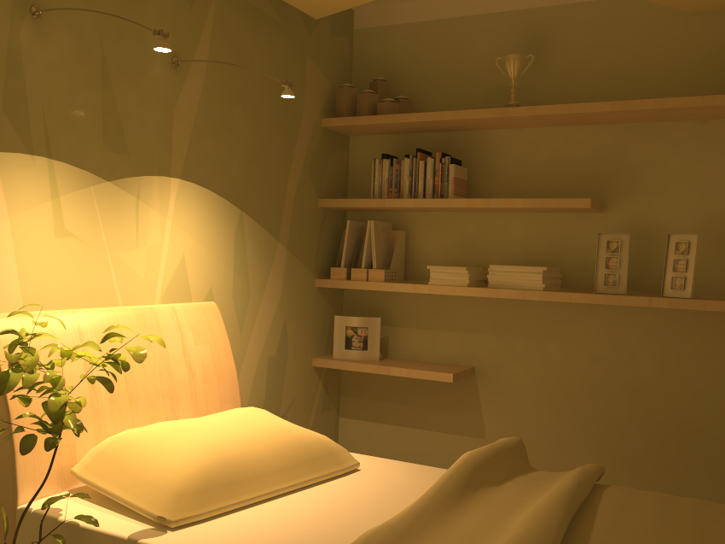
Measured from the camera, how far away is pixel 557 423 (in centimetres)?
354

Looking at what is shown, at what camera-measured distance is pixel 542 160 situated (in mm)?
3573

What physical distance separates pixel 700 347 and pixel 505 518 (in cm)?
170

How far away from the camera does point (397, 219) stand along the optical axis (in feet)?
12.9

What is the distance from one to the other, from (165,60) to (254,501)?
1626mm

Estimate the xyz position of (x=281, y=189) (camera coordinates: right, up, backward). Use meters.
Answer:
(-0.37, 0.38, -3.50)

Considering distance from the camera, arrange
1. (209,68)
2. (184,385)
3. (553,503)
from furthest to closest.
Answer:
(209,68)
(184,385)
(553,503)

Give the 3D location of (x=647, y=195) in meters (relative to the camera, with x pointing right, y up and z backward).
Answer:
(1.26, 0.34, -3.36)

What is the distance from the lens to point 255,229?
10.9ft

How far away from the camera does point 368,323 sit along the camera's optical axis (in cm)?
378

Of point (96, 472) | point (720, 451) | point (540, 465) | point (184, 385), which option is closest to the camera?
point (96, 472)

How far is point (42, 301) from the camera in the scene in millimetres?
2343

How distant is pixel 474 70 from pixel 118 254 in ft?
6.61

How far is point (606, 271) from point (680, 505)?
1.33 m

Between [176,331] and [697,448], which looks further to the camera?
[697,448]

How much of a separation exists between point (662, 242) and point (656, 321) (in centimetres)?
35

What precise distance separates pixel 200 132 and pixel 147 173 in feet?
1.11

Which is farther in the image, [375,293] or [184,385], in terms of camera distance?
[375,293]

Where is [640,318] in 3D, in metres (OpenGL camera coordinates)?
(1.24, -0.20, -3.37)

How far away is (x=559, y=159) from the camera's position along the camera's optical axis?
3536 mm

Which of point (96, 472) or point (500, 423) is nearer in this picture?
point (96, 472)

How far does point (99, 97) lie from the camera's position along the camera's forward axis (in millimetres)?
2513

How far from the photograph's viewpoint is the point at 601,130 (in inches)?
136
